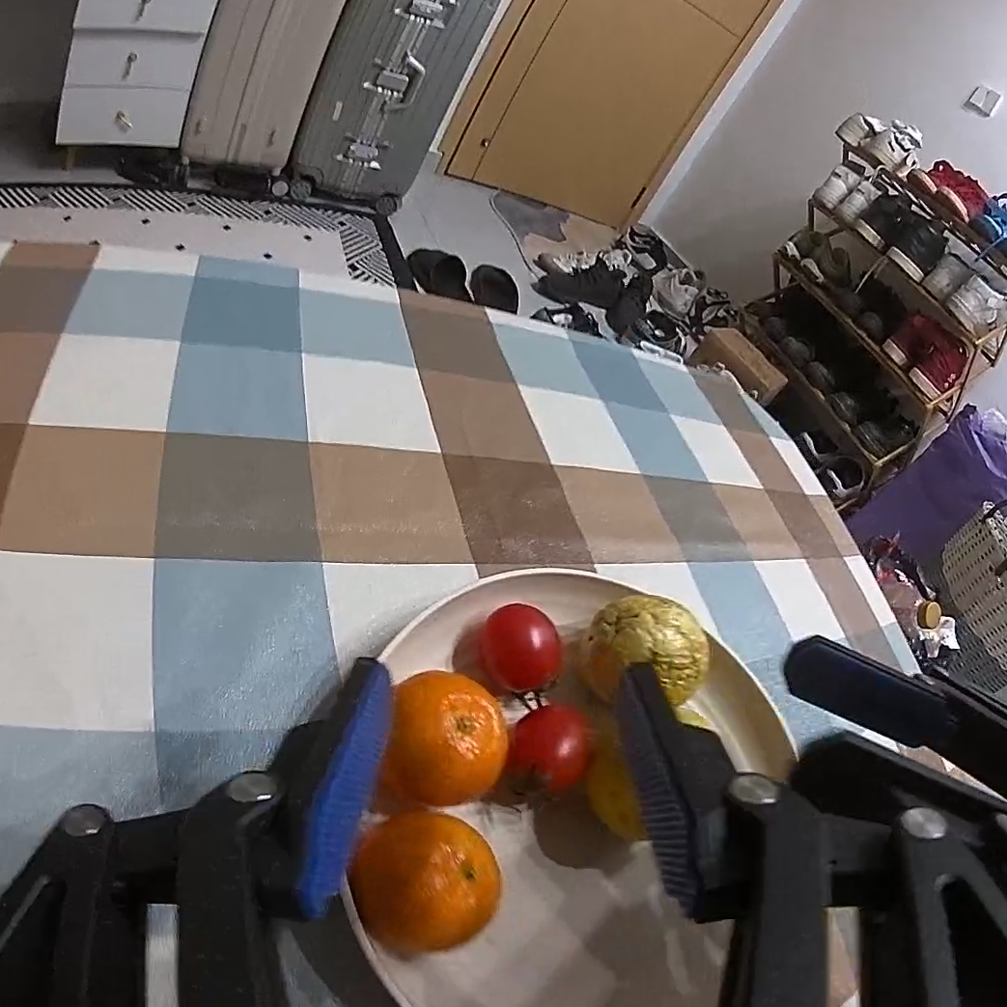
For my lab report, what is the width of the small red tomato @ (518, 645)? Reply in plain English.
Just about 29 mm.
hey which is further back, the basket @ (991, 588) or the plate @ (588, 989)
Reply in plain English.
The basket is deeper.
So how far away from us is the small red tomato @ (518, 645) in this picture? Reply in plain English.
Close to 202 mm.
